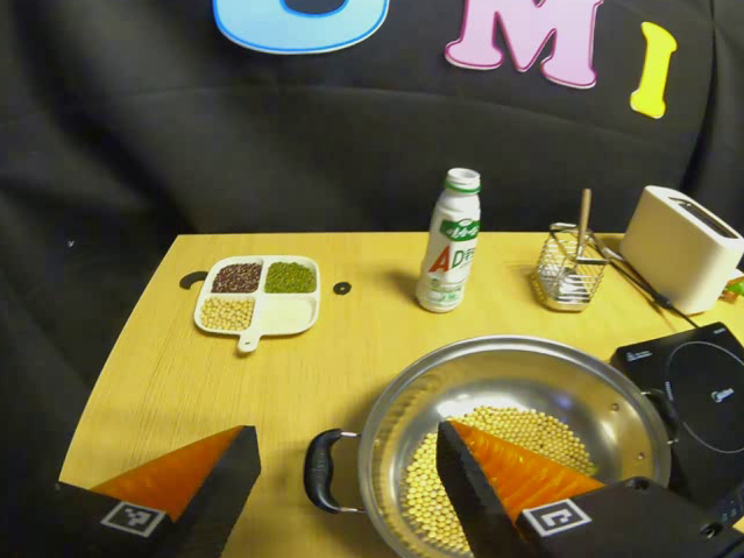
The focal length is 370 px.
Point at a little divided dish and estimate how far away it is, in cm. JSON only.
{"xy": [263, 290], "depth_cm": 49.2}
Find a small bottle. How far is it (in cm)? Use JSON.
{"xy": [454, 217], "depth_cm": 40.3}
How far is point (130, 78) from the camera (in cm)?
46.6
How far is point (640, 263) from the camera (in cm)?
52.8
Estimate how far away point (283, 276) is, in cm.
51.7
